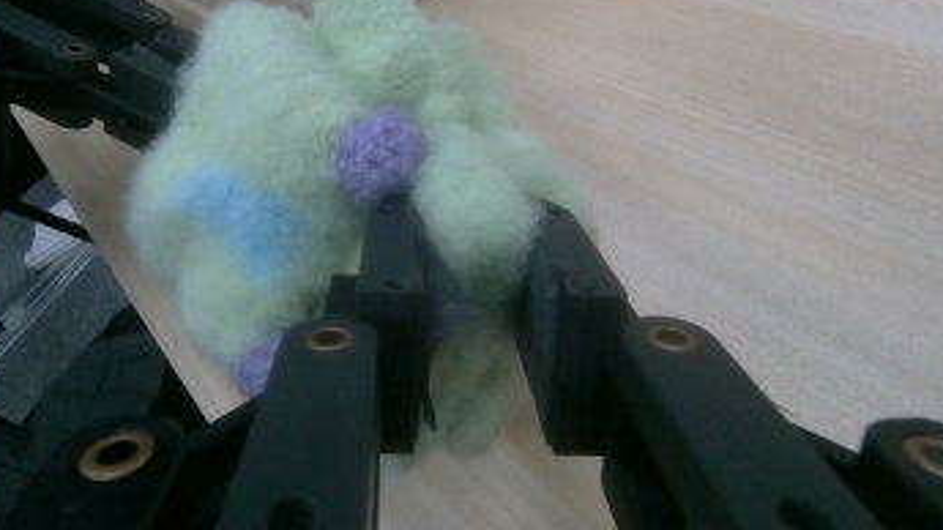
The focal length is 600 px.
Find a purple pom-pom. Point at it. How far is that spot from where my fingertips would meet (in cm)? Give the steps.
Where the fingertips would meet: at (455, 236), depth ≈ 11.2 cm
Purple pom-pom: at (378, 154), depth ≈ 8.9 cm
Ahead = object depth - fingertip depth = 8.9 - 11.2 = -2.3 cm
Right of the fingertips ≈ -1.3 cm
Down from the fingertips ≈ -1.4 cm
Distance = sqrt(ahead^2 + right^2 + down^2) = sqrt((-2.3)^2 + (-1.3)^2 + (-1.4)^2) = 3.0 cm
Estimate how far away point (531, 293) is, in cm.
8.3
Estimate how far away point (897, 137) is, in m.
0.14
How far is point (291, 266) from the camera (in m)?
0.09
